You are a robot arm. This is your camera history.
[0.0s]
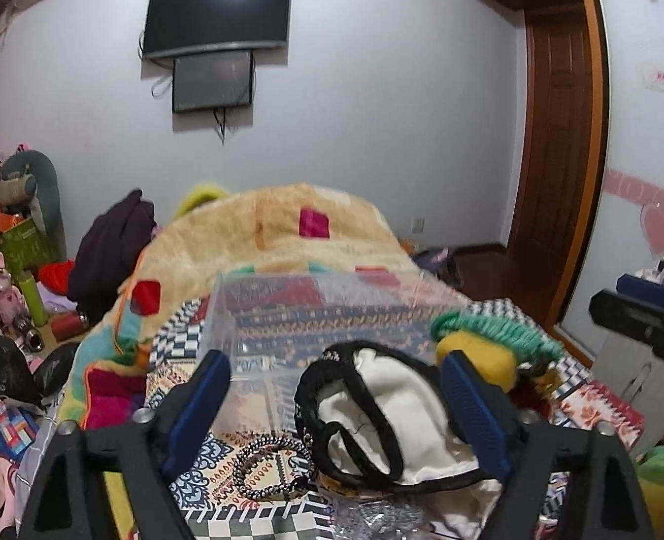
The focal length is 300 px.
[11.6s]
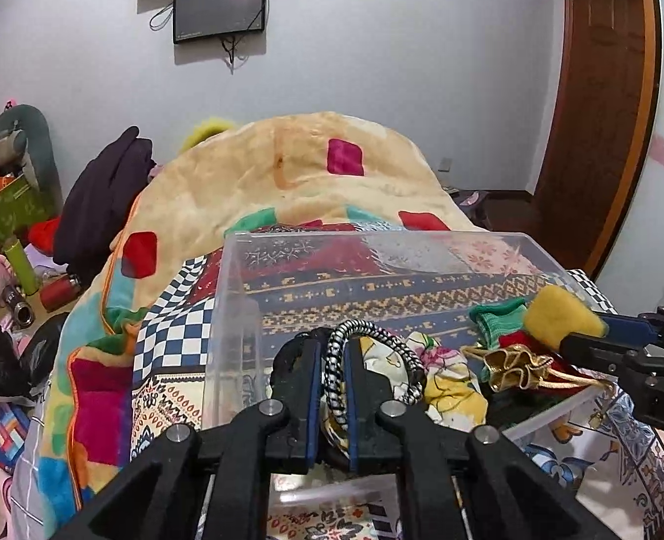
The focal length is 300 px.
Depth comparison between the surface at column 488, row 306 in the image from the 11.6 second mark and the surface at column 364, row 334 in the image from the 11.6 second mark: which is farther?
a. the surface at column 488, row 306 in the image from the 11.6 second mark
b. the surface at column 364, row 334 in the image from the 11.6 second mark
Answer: a
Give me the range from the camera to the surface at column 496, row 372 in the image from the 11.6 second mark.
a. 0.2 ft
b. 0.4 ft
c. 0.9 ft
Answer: b
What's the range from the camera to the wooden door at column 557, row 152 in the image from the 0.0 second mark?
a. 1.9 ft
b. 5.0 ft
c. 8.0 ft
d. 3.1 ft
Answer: b
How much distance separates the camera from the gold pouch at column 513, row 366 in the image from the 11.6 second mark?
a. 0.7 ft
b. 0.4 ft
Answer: b
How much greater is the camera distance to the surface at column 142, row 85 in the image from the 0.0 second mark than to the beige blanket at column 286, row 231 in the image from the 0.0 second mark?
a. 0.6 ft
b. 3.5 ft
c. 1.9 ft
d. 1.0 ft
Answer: d
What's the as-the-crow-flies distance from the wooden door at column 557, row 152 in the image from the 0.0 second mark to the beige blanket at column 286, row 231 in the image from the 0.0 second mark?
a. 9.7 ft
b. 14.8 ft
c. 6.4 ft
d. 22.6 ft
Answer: c
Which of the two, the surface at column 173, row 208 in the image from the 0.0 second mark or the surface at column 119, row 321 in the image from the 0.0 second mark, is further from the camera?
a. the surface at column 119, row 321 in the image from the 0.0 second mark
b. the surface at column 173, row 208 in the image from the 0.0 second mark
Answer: b
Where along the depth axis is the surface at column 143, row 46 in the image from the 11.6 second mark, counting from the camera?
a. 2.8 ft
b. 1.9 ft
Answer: a
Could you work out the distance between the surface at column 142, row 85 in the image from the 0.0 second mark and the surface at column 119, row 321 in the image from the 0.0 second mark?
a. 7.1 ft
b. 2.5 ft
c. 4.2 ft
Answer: c
